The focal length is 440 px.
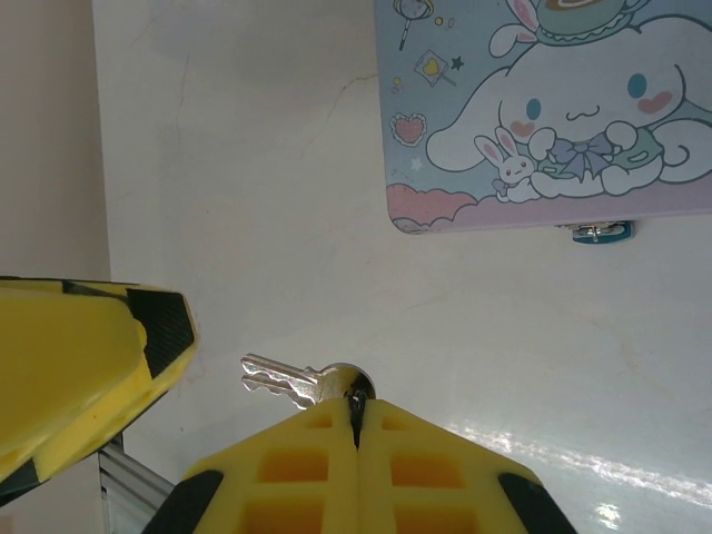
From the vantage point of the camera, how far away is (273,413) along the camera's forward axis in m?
0.400

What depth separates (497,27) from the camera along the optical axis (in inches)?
6.97

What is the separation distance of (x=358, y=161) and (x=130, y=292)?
0.761 ft

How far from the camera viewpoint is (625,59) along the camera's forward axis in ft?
0.498

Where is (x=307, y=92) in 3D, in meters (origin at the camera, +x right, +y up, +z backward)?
(-0.035, 0.135, -0.341)

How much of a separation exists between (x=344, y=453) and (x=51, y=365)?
54 mm

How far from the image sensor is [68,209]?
0.606 m

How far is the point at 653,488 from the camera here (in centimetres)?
22.2

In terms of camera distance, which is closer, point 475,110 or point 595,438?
point 475,110

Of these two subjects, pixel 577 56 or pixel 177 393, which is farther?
pixel 177 393

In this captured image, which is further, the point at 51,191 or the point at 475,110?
the point at 51,191

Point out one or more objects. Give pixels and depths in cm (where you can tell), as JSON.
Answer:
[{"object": "padlock", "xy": [601, 233]}, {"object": "key", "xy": [292, 382]}, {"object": "pale blue tin", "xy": [545, 111], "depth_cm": 16.9}]

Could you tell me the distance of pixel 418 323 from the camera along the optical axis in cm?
29.8

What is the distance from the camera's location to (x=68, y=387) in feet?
0.255

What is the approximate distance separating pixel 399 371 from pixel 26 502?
60.5 centimetres

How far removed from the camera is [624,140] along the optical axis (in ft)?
0.507

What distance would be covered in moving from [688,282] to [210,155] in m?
0.387

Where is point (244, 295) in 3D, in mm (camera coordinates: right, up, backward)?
(-102, -28, -411)
